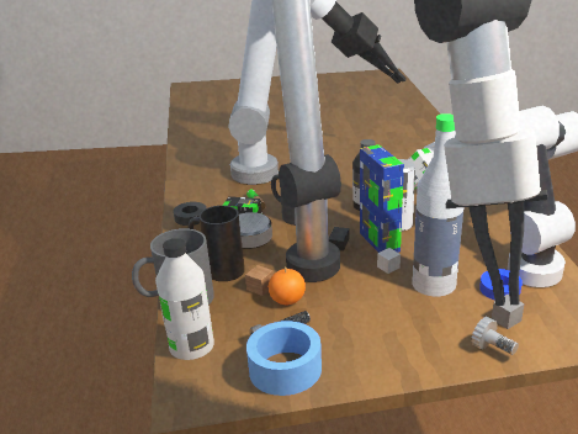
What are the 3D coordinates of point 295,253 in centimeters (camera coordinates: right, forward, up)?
(1.1, 116.1, -6.4)

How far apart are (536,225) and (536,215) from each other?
21 millimetres

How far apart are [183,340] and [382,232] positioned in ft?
1.337

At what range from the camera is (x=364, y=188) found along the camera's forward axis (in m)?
1.208

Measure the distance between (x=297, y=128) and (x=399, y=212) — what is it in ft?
0.848

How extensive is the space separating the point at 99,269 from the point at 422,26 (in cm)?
230.0

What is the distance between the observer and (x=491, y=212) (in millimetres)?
1320

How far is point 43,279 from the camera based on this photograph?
2669 mm

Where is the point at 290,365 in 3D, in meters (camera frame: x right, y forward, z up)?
(0.002, 0.891, -0.201)

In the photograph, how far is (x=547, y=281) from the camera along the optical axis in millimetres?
1075

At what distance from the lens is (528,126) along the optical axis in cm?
101.8

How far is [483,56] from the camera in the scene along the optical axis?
1.916 feet

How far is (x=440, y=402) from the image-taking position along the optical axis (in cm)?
194.4

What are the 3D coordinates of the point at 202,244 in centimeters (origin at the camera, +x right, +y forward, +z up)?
(-13.4, 106.0, -4.4)

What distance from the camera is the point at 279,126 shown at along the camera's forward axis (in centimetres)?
177.5

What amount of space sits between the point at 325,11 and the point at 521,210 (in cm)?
72.8

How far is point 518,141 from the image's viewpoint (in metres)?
0.599

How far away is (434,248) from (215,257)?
0.369 meters
